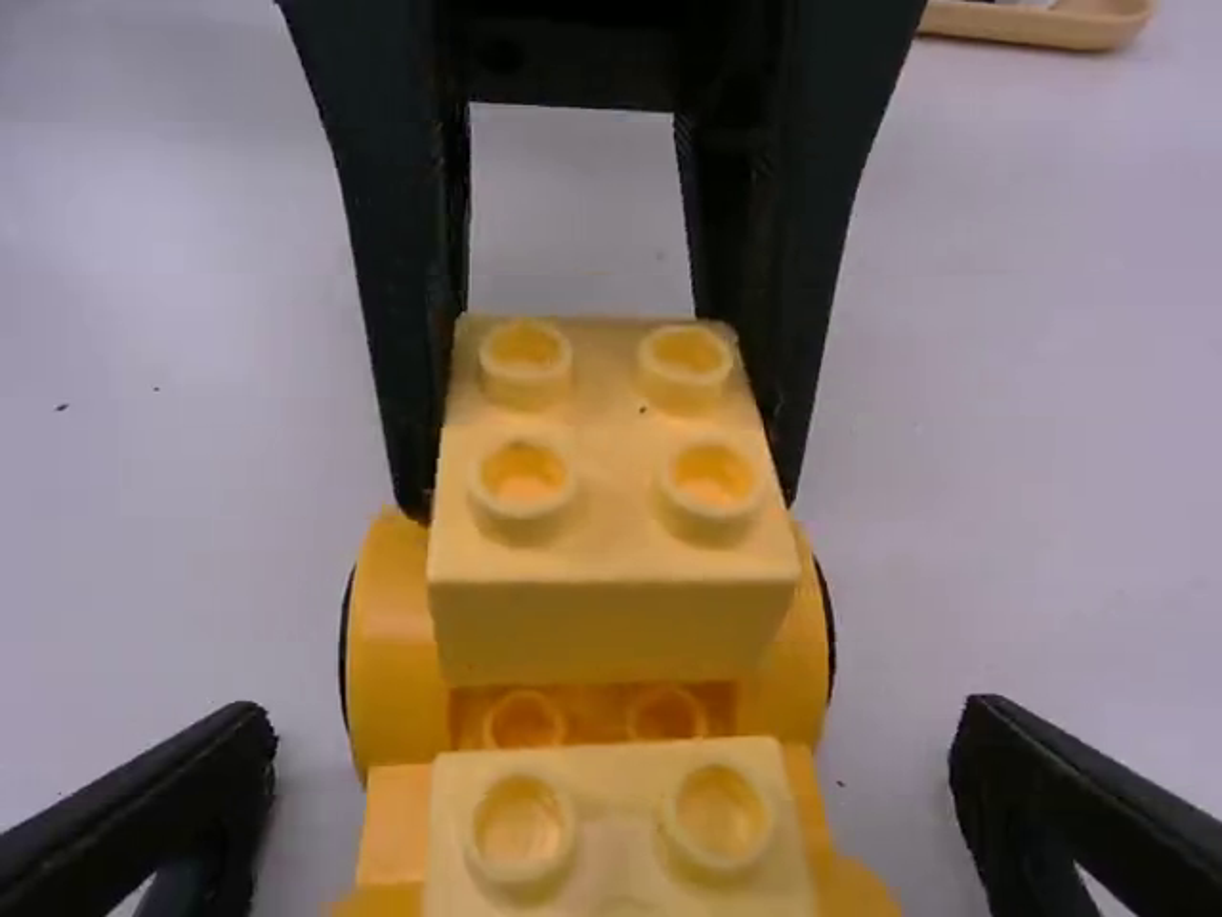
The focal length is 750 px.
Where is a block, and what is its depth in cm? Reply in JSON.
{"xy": [613, 535], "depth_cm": 6.6}
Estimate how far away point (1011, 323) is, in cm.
18.2
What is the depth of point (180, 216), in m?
0.195
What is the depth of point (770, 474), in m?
0.070
